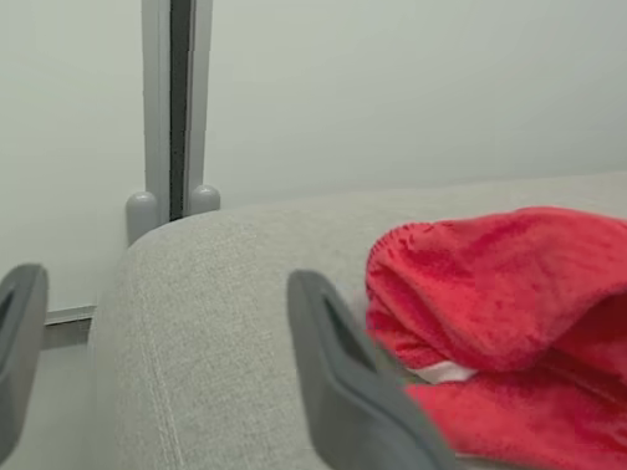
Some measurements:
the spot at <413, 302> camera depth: 299 millimetres
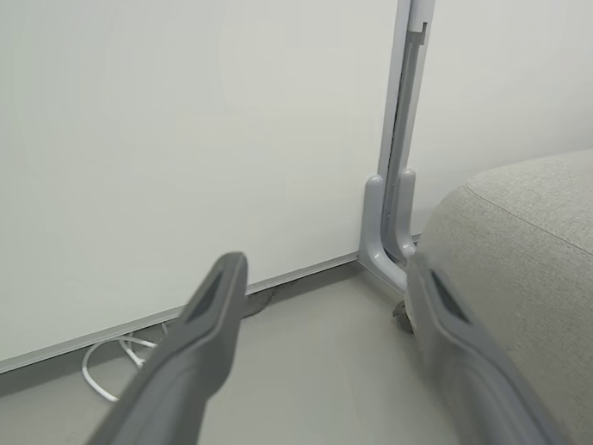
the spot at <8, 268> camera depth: 543 millimetres
